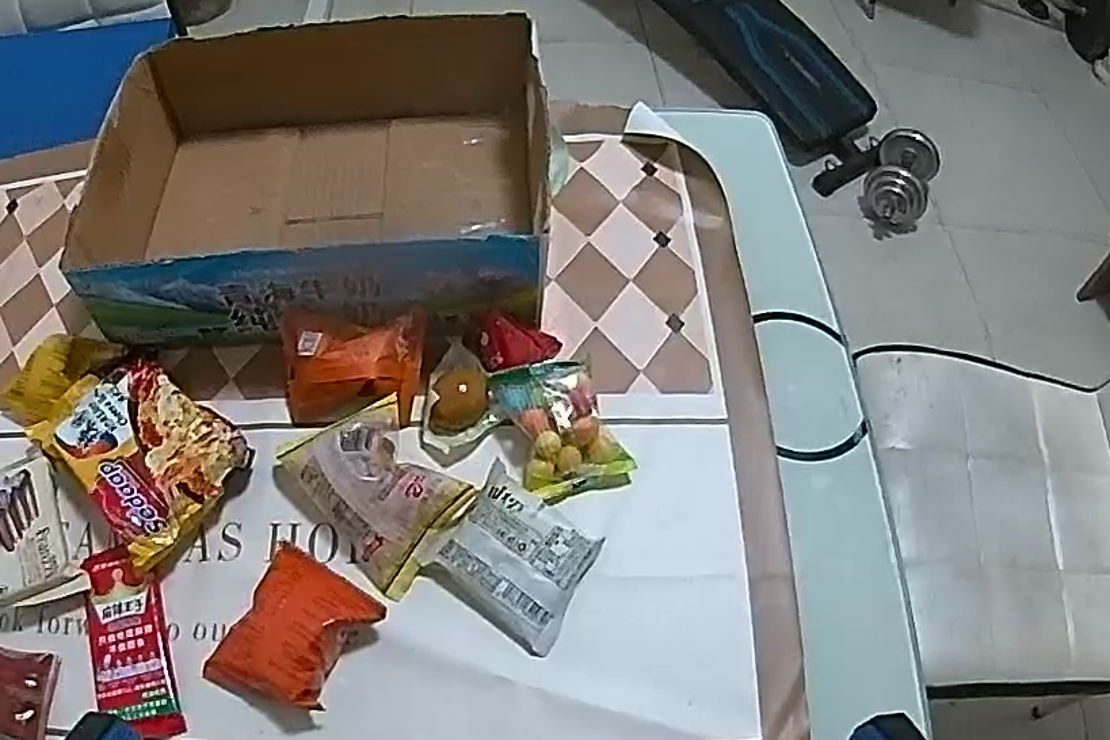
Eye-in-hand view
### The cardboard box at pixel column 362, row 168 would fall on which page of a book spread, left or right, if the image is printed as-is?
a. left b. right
a

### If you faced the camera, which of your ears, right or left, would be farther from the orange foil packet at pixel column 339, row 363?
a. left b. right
a

